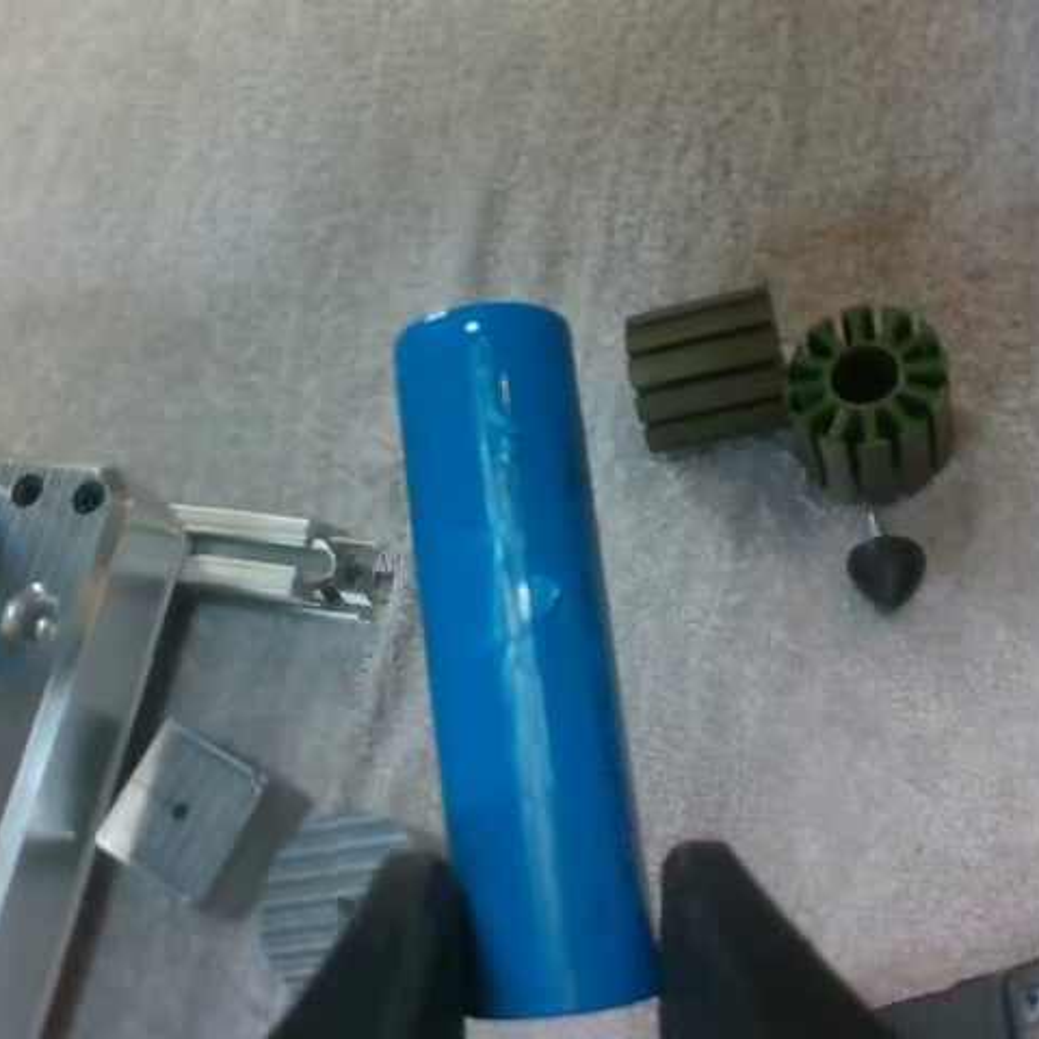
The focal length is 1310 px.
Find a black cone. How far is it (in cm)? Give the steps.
Location: (888, 568)
Edge pixels: (862, 593), (914, 541)
Size in pixels = √((914 − 862)² + (593 − 541)²) = 74 px
True size ≈ 1.9 cm
Depth = focal length × true size / size in pixels = 1310 × 1.9 / 74 = 33.6 cm
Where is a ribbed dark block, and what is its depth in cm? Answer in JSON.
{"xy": [704, 369], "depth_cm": 35.9}
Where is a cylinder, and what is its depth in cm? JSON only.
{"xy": [520, 674], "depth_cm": 10.1}
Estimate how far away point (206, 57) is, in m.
0.510
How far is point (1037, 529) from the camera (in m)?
0.347
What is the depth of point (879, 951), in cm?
32.4
